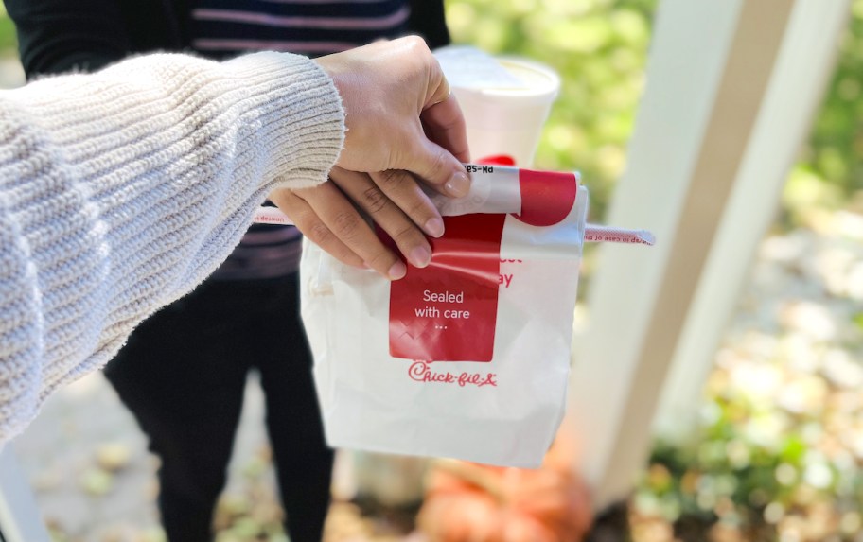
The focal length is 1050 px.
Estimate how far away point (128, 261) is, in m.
0.529
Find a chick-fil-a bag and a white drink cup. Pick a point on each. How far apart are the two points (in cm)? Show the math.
Chick-fil-a bag: at (457, 329), depth ~ 67.8 cm
White drink cup: at (509, 111), depth ~ 72.3 cm
Offset in the image plane ~ 15.2 cm
Depth offset = 72.3 - 67.8 = 4.5 cm
Straight-line distance = sqrt(offset in the image plane**2 + depth offset**2) = sqrt(15.2**2 + 4.5**2) = 15.9 cm
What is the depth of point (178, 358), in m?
0.864
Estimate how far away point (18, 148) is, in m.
0.485
